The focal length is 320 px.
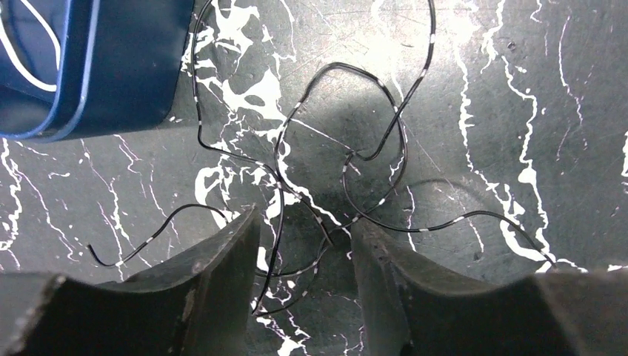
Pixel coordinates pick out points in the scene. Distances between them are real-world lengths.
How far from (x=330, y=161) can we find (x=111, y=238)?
0.130 m

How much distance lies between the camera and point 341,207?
6.10 inches

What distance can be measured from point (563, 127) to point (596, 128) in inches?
0.50

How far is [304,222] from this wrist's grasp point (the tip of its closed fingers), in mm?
10

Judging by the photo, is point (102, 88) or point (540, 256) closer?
point (102, 88)

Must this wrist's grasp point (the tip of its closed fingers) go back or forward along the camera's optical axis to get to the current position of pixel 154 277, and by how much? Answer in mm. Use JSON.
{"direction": "back", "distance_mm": 74}

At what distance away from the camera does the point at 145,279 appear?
72 mm

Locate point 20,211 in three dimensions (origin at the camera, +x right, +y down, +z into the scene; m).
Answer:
(-0.166, 0.018, 0.182)

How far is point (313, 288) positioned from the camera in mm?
167

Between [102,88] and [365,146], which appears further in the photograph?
[365,146]

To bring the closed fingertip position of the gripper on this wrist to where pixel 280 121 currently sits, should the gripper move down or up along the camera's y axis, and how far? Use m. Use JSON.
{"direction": "up", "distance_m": 0.046}

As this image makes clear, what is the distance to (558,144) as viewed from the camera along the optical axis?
0.135 metres

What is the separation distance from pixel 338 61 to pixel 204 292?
11.1cm

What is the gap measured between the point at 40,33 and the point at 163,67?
71 millimetres

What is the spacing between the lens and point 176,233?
0.171 m

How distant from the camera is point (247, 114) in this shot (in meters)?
0.151

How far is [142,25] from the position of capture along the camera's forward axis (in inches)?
4.64

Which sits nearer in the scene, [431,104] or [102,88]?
[102,88]

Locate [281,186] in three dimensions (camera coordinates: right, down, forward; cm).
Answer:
(-1.3, 0.3, 15.7)

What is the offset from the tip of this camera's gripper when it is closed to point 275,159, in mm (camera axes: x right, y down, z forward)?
(-14, -28, 5)

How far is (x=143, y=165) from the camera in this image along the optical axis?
165 mm

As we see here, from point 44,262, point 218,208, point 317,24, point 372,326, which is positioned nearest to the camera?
point 372,326

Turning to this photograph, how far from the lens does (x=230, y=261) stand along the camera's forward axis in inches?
3.58

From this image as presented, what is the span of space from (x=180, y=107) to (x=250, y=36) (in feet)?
0.158

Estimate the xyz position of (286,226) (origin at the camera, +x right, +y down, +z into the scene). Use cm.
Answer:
(-1.1, 2.3, 16.1)

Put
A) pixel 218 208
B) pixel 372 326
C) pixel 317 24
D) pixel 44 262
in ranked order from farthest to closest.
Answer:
pixel 44 262 → pixel 218 208 → pixel 317 24 → pixel 372 326

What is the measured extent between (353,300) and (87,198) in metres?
0.154
